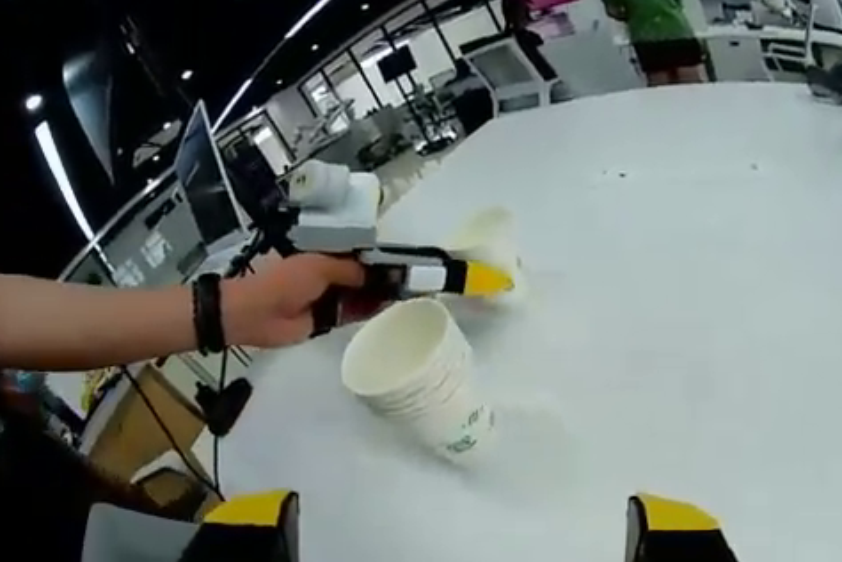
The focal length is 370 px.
Operator: I'm curious how long the cup at 409,377 is. Use meters. Round it.
Robot: roughly 0.11 m
Operator: In this picture, how far from the camera is the cup at 409,377, in meters? Round it.
Robot: roughly 0.19 m
Operator: width of the cup at 409,377, in meters? Round it.
Robot: roughly 0.06 m
